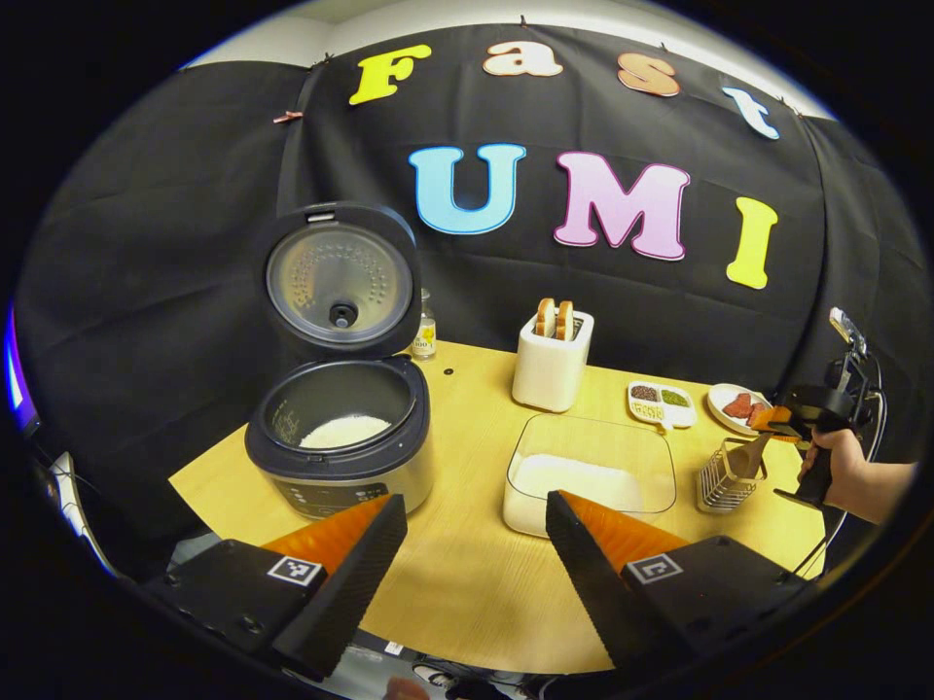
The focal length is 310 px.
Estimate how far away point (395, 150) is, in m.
0.743
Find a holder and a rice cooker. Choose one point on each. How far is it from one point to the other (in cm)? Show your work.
Holder: at (550, 366), depth ~ 54.0 cm
Rice cooker: at (339, 429), depth ~ 43.4 cm
Gap across the image ~ 35.9 cm
Depth gap = 54.0 - 43.4 = 10.6 cm
Distance = sqrt(gap across the image**2 + depth gap**2) = sqrt(35.9**2 + 10.6**2) = 37.4 cm
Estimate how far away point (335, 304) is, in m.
0.405
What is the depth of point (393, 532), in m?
0.119
